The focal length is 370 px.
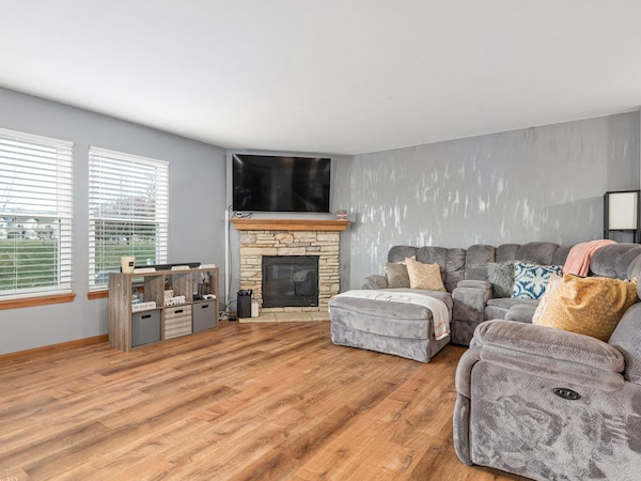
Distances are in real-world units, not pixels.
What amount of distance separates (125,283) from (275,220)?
2.19m

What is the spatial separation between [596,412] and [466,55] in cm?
228

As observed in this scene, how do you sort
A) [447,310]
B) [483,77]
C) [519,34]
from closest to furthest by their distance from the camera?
1. [519,34]
2. [483,77]
3. [447,310]

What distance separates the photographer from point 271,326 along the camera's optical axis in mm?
4664

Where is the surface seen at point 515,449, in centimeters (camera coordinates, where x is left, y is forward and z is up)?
(-87, 162, -93)

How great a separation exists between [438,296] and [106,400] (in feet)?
9.70

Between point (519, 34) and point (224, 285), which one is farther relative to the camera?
point (224, 285)

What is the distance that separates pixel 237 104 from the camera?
11.8ft

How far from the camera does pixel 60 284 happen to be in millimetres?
3662

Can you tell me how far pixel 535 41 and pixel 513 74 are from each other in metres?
0.51

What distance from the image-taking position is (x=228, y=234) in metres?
5.36

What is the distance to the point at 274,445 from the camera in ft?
6.34

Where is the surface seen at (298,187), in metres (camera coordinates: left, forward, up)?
(0.33, 5.49, 0.80)

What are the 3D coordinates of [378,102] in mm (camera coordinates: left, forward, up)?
(-562, 3507, 1334)

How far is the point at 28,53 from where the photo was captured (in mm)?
2615

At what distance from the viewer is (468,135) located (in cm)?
462

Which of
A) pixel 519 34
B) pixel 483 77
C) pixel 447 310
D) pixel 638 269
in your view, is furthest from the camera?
pixel 447 310

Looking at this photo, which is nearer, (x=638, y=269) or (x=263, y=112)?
(x=638, y=269)

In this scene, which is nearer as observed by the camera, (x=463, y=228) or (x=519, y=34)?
(x=519, y=34)

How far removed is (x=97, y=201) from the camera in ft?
13.0

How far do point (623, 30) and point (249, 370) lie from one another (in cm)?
353

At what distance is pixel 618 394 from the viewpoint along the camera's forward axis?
1.41 meters

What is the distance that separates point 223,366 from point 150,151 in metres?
2.75
